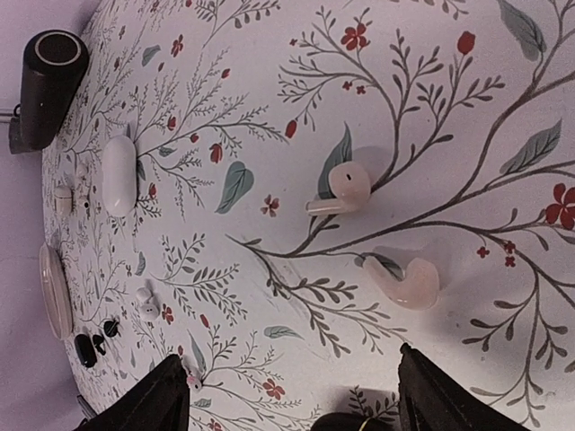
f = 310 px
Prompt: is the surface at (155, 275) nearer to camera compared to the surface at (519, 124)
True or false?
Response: False.

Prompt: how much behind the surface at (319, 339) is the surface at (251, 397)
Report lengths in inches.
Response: About 1.2 inches.

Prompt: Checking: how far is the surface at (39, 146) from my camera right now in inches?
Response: About 15.9 inches.

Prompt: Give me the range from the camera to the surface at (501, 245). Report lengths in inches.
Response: About 3.4 inches.

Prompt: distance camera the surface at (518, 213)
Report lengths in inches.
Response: About 3.3 inches.

